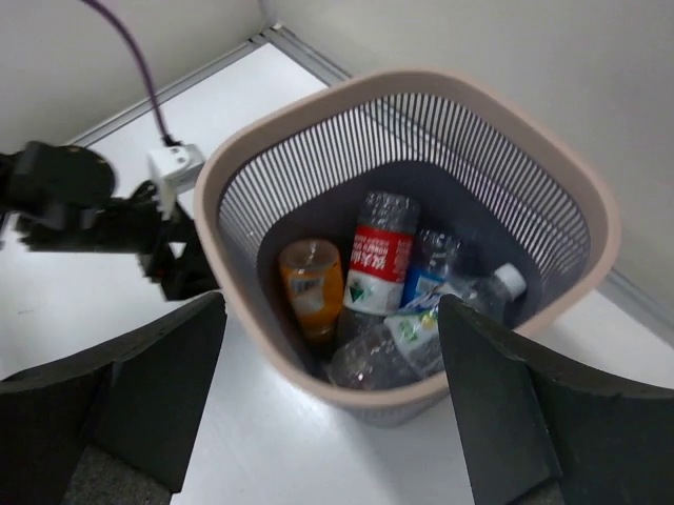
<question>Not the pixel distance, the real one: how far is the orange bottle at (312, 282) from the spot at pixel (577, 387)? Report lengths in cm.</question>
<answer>35.6 cm.</answer>
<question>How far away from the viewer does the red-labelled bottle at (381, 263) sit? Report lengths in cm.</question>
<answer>42.3 cm.</answer>
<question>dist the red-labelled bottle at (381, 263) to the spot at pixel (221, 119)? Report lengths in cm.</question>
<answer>52.5 cm.</answer>
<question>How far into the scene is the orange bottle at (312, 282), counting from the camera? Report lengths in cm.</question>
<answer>41.5 cm.</answer>
